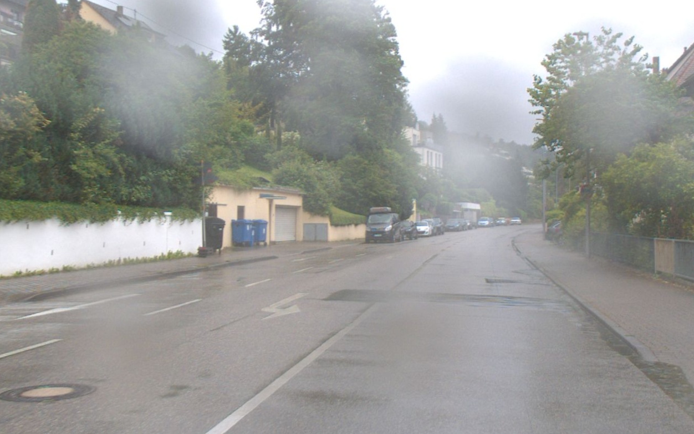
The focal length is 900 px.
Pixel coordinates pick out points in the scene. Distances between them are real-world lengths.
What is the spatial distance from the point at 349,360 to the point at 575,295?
34.7 ft

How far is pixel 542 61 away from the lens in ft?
97.4

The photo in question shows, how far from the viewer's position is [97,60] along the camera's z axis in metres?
34.8

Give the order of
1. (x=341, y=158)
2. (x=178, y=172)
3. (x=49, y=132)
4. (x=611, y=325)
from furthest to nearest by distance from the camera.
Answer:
1. (x=341, y=158)
2. (x=178, y=172)
3. (x=49, y=132)
4. (x=611, y=325)

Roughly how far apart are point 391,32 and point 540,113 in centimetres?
5161

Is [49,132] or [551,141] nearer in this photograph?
[49,132]

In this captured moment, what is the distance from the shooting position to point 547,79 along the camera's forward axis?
29.2 m

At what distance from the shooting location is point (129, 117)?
28.5 m

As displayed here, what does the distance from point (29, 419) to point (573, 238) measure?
38.3m

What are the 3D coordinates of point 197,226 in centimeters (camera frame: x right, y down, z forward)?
(-583, 36, 3467)

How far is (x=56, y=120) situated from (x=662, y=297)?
15783mm

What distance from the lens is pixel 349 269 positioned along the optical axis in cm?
2604

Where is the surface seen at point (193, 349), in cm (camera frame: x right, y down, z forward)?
(-172, 141, 999)

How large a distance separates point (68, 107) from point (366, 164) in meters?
49.2

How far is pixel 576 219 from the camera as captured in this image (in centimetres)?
4261

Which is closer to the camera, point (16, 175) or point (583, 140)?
point (16, 175)

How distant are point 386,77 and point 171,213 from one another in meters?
49.2

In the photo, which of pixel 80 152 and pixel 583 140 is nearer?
pixel 80 152

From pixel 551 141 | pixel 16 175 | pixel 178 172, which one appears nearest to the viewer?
pixel 16 175

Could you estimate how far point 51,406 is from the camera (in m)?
6.89

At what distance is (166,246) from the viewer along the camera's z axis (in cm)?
3147

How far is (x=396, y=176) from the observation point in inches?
3129

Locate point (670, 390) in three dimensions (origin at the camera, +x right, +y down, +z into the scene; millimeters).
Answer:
(3036, 1550, 8474)
